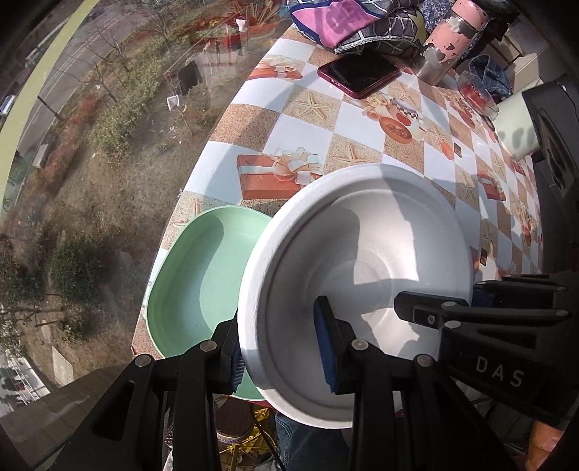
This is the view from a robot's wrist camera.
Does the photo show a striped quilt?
No.
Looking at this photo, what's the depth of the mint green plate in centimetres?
14.9 cm.
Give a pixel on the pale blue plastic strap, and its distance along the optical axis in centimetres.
Not in the image.
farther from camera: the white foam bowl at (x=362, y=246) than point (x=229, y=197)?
No.
